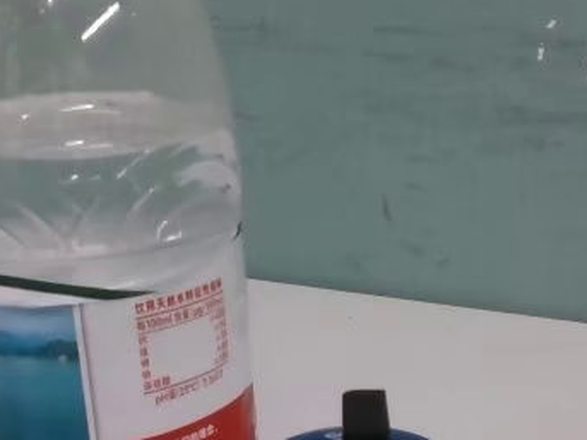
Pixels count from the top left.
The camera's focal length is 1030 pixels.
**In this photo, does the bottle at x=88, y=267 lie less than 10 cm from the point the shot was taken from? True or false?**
false

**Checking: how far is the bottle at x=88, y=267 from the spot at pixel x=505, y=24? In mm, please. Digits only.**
329

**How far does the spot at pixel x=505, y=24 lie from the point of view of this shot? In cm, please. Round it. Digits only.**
48

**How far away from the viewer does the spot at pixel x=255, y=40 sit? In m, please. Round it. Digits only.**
0.55

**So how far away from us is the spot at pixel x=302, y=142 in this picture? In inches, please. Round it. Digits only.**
22

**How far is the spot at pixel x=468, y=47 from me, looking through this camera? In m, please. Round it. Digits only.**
0.49

